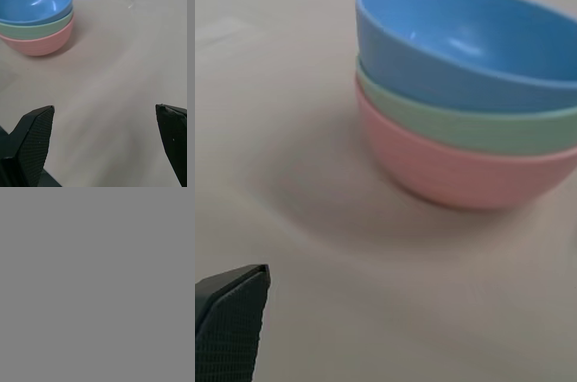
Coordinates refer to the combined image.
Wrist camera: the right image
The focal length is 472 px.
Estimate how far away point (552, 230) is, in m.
0.250
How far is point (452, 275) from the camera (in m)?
0.221
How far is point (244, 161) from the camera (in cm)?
26.8
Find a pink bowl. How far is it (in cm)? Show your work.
Location: (460, 171)
Edges: (364, 133), (568, 173)
Apparent size = √((568 - 364)² + (173 - 133)²) = 208 px
Real size ≈ 10.5 cm
Depth = focal length · real size / apparent size = 472 · 10.5 / 208 = 23.8 cm
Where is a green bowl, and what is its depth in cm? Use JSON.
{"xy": [480, 122], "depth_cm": 19.7}
